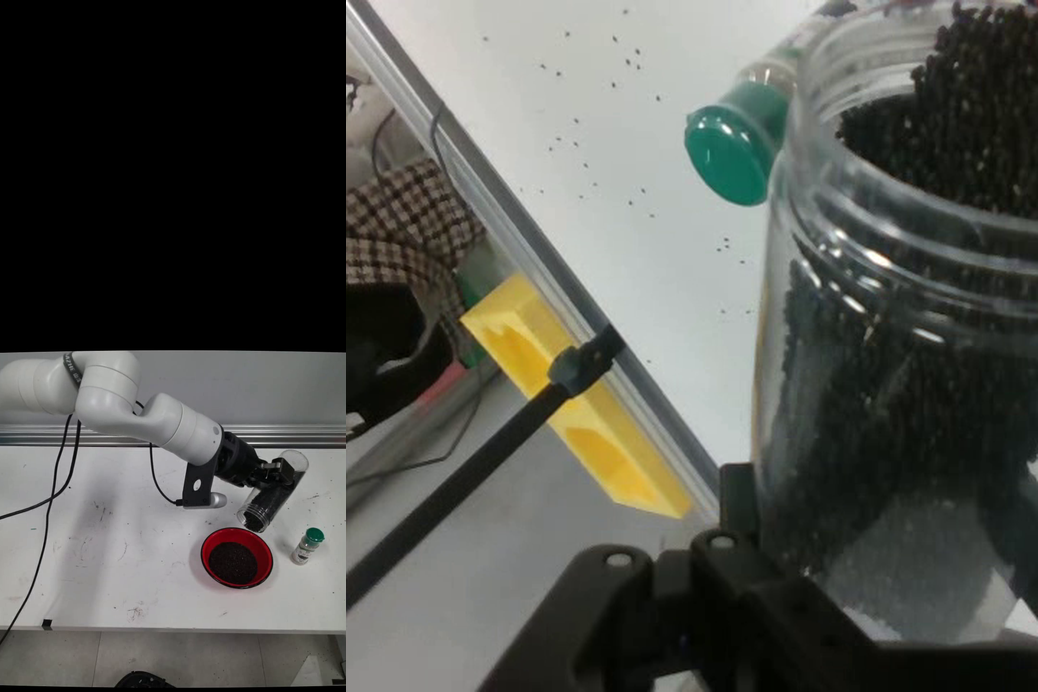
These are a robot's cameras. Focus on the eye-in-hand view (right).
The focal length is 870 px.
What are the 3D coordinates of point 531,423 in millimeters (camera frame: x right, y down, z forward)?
(-130, 63, 713)

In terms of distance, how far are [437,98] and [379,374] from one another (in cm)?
61.4

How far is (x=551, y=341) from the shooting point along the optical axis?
0.88 metres

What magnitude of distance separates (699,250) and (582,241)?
0.12 m

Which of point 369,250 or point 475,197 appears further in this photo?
point 369,250

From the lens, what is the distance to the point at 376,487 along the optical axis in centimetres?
226.5

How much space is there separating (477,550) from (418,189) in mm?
691

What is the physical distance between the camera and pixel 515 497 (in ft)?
5.69

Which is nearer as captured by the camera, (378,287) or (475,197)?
(475,197)

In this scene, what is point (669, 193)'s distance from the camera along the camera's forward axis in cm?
51.2

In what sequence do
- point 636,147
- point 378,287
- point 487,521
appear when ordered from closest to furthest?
point 636,147 < point 378,287 < point 487,521

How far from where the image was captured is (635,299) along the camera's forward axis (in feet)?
2.08

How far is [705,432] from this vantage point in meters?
0.71

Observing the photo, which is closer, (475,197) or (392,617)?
(475,197)

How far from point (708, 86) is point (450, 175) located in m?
0.44

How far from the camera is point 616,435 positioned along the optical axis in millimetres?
919

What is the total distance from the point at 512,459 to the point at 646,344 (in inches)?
51.24

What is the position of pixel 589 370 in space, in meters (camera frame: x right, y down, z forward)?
(-0.085, 0.021, 0.724)

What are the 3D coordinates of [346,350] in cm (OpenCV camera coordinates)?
(-45.2, 0.5, 117.3)

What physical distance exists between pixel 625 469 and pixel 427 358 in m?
0.48

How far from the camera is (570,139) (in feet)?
1.78

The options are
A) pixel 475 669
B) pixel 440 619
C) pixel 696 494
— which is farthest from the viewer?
pixel 440 619

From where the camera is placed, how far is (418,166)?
1322mm
